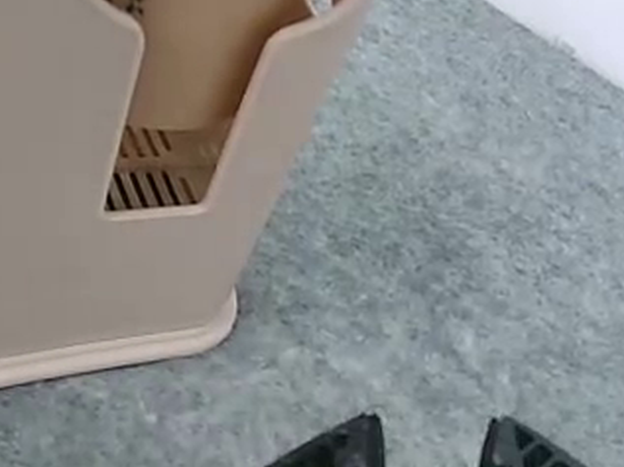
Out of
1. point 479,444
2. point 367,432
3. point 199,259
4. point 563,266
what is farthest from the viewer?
point 563,266

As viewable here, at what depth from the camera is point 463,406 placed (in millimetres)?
244

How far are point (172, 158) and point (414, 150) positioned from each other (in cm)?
14.6

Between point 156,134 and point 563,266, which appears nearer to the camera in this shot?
point 156,134

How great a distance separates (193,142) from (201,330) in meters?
0.063

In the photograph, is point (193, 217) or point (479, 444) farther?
point (479, 444)

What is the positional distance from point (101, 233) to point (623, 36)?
0.308 meters

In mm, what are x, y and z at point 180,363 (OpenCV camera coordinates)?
(-32, 32, 227)

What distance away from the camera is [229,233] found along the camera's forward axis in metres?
0.202

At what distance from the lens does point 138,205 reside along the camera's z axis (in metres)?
0.186

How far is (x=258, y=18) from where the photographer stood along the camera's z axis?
163mm

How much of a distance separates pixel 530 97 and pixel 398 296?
0.140 metres

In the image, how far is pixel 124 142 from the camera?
177mm

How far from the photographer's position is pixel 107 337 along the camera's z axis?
21.6cm

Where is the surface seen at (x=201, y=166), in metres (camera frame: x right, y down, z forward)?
(-0.022, -0.013, 0.185)

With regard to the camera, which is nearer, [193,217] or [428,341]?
[193,217]

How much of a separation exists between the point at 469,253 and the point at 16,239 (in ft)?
0.500

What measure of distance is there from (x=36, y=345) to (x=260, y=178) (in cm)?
6.3

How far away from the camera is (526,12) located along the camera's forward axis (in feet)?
1.381

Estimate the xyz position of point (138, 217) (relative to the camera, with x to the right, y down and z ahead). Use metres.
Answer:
(-0.034, -0.003, 0.184)

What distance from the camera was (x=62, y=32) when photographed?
0.464 feet

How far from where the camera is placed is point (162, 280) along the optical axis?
206 millimetres

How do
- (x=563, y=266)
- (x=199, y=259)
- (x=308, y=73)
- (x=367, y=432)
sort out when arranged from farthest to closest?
(x=563, y=266) → (x=199, y=259) → (x=308, y=73) → (x=367, y=432)
